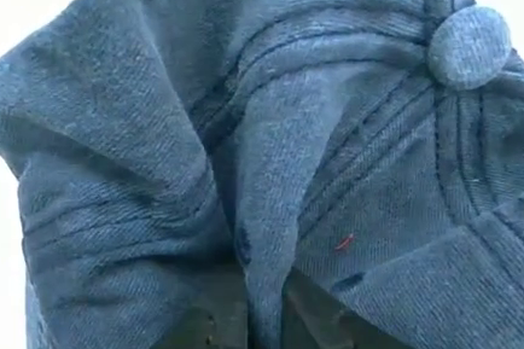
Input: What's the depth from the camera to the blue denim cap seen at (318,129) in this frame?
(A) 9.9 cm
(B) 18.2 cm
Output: (A)
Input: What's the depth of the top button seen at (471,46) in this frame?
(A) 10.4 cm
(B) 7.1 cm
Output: (A)
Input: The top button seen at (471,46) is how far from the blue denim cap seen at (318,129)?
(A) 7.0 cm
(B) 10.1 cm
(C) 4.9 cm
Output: (C)
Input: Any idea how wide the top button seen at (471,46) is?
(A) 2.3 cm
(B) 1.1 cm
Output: (A)
